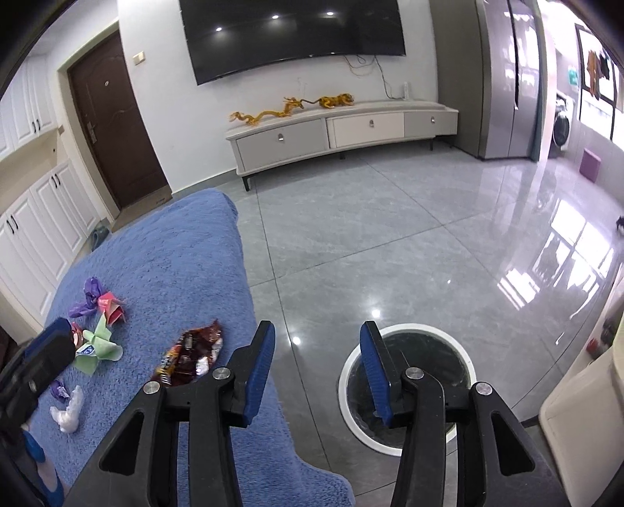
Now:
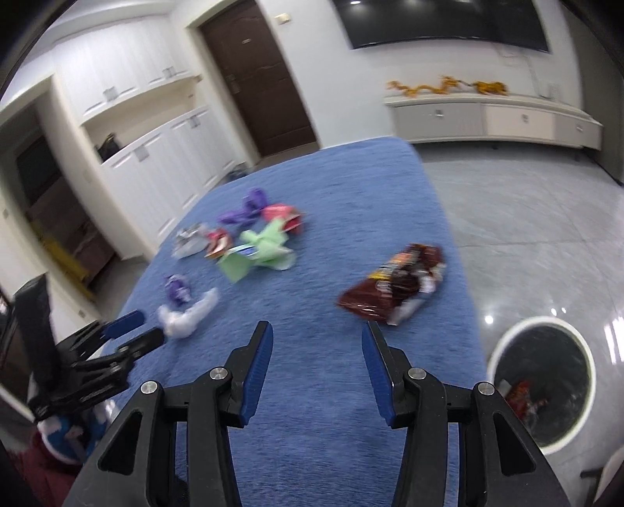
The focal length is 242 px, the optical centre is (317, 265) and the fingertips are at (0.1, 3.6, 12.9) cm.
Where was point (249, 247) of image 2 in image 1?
[89, 346]
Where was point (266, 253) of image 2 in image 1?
[101, 349]
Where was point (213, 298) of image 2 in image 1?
[79, 394]
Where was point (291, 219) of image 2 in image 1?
[114, 310]
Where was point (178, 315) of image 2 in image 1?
[62, 414]
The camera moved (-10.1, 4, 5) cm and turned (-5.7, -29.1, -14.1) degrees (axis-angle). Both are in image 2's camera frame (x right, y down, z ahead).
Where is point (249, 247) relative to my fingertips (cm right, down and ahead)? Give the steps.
In image 1: (89, 346)
Lens distortion: too large to triangulate
Depth ≈ 27.5 cm
Right of the camera ≈ -7.9 cm
Down from the camera ≈ -2.1 cm
From the fingertips = (right, down, depth) − fingertips = (-7.9, -2.1, 27.5) − (0.1, 3.6, 12.9) = (-8.0, -5.7, 14.6) cm
Between the fingers? no
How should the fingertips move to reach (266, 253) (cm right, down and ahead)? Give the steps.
In image 1: (101, 349)
Lens distortion: too large to triangulate
Depth ≈ 27.2 cm
Right of the camera = (x − centre x) × depth / focal length = (266 − 317) × 27.2 / 242 = -5.7 cm
Down from the camera = (y − centre y) × depth / focal length = (253 − 265) × 27.2 / 242 = -1.3 cm
From the fingertips = (right, down, depth) − fingertips = (-5.7, -1.3, 27.2) − (0.1, 3.6, 12.9) = (-5.8, -4.9, 14.3) cm
Between the fingers? no
